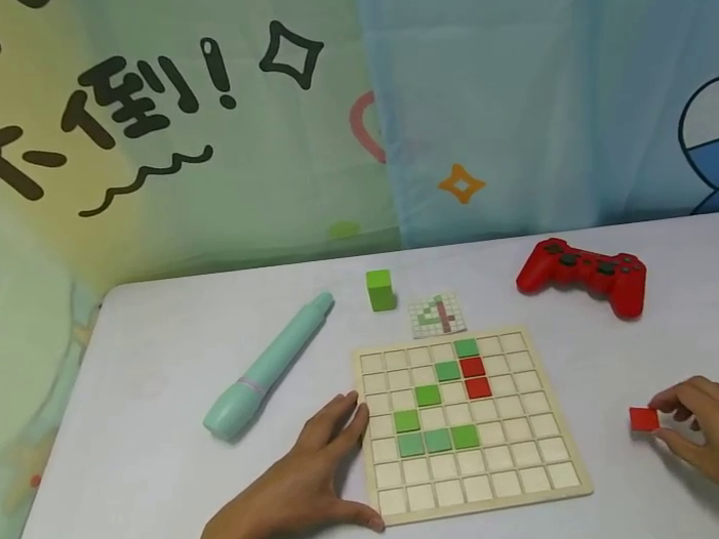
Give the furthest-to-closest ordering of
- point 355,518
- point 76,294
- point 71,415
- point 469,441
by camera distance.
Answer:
1. point 76,294
2. point 71,415
3. point 469,441
4. point 355,518

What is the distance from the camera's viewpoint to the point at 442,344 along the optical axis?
61.6 cm

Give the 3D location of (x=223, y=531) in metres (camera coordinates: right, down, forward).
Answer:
(-0.118, 0.254, 0.443)

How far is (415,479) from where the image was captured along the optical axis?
20.22 inches

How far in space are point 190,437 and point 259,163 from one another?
0.37m

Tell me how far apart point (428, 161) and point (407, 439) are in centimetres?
37.9

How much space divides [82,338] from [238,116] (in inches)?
14.98

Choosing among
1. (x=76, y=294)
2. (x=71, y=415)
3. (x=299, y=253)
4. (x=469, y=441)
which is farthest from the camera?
(x=299, y=253)

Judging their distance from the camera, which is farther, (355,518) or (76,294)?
(76,294)

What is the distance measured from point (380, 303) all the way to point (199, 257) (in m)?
0.29

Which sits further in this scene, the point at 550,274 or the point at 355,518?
the point at 550,274

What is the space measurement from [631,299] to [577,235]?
0.12 metres

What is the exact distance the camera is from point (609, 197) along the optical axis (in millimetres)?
739

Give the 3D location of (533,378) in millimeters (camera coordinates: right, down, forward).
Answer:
(200, 140, 567)

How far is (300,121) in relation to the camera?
591 mm

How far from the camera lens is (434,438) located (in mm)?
536

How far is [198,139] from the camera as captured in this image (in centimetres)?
62.7

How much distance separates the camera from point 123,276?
0.74 meters

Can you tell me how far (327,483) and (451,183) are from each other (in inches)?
17.16

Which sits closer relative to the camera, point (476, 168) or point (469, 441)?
point (469, 441)

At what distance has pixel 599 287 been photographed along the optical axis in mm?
620

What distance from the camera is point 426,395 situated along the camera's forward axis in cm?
57.5

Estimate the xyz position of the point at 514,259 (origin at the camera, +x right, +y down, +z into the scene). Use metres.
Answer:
(0.224, -0.017, 0.721)
